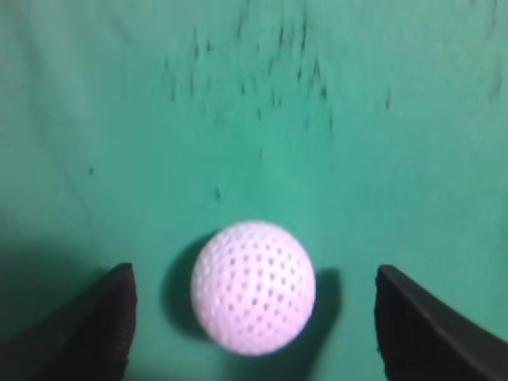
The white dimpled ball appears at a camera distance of 118 mm.
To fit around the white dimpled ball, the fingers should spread 41 mm.
